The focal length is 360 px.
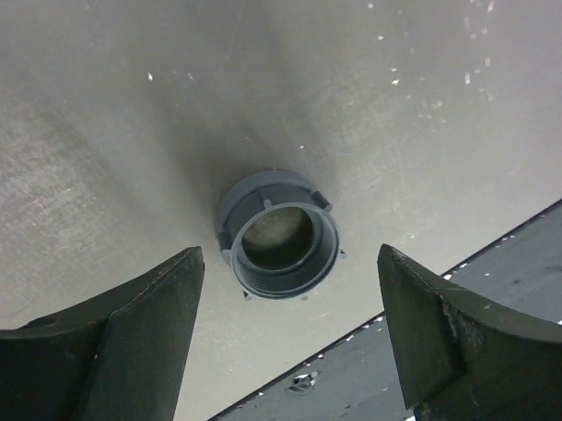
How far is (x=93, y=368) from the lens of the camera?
7.0 centimetres

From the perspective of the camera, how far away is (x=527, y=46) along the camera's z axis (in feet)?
0.602

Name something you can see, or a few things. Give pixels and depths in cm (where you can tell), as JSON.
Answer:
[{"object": "short grey threaded pipe fitting", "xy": [278, 235], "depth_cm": 19.3}, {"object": "black strip", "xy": [505, 303]}]

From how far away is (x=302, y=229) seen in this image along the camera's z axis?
0.193 meters

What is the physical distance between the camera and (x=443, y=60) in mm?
175

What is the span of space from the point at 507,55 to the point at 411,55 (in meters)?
0.057

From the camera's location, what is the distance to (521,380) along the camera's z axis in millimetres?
56

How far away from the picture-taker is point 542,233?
24.5 centimetres

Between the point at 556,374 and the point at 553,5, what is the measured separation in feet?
0.668

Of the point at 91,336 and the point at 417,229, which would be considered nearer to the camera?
the point at 91,336

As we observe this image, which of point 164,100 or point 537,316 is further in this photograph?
point 537,316

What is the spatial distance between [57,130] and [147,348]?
10.1 cm

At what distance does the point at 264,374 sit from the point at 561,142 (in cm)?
23.7

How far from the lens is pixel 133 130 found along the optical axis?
0.153 meters

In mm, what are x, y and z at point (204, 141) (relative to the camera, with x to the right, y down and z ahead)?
(-34, -31, 162)

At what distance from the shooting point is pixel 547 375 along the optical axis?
0.051m

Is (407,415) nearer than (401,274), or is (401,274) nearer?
(401,274)

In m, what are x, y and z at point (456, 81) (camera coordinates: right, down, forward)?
(0.090, -0.066, 0.182)
